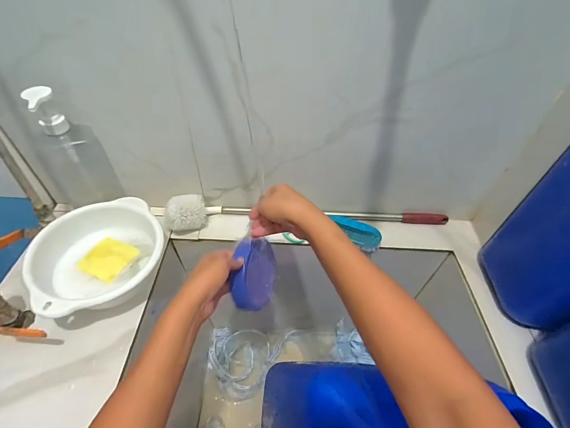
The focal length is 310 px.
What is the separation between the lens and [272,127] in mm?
535

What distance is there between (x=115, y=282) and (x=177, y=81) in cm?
34.7

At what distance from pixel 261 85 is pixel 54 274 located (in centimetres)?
46.3

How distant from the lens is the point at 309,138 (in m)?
0.544

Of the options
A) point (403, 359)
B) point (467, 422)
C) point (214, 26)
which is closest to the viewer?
point (467, 422)

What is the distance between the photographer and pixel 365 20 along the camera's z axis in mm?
416

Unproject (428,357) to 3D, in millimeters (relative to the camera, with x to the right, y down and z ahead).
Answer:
(116, 116, 250)

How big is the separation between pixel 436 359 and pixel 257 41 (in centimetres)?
45.2

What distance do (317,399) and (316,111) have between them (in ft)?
1.385

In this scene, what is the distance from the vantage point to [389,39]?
42.6 cm

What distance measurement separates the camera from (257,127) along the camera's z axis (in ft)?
1.760

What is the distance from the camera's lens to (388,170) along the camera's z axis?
23.83 inches

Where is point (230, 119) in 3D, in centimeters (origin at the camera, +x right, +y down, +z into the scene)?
(-9.4, -16.2, 52.8)

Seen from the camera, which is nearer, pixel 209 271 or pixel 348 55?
pixel 209 271

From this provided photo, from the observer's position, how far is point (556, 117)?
0.484 metres

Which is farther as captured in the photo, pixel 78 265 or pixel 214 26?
pixel 78 265

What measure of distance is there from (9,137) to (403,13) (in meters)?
0.692

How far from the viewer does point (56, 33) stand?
47.0 centimetres

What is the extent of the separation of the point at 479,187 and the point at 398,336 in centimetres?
50.2

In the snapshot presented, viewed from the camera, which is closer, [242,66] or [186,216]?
[242,66]

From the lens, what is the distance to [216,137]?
21.86 inches

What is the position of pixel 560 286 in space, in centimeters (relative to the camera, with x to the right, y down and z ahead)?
(39.5, 10.4, 44.1)

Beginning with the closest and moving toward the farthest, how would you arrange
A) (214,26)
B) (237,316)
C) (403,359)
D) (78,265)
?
(403,359) < (214,26) < (78,265) < (237,316)
